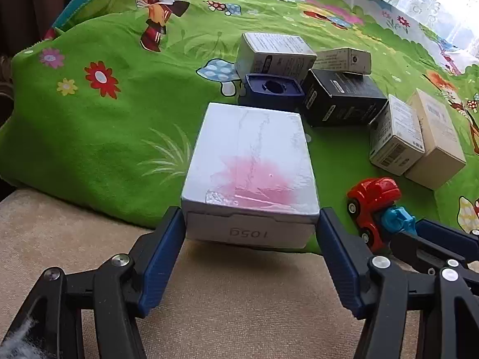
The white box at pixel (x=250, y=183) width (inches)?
approximately 2.5 in
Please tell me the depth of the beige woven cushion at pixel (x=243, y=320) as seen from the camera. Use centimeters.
approximately 9.3 cm
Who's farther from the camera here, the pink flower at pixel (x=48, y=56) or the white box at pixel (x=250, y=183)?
the pink flower
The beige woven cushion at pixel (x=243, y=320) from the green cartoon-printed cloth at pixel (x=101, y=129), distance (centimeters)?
approximately 14.8 cm
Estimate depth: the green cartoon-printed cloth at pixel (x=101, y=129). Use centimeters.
approximately 15.6 cm
